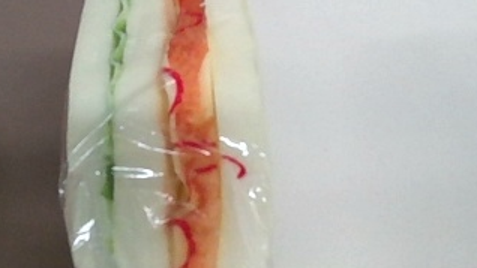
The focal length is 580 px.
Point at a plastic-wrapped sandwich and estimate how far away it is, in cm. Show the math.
Pixel: (165, 183)
Edge pixels: (61, 185), (265, 161)
Span in the image = sqrt((265 - 61)^2 + (185 - 161)^2) = 205 px
Actual span ≈ 4.8 cm
Distance = focal length * actual span / span in the image = 580 * 4.8 / 205 = 13.6 cm
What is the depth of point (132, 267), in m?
0.121
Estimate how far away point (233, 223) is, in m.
0.126
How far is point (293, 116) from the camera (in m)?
0.386
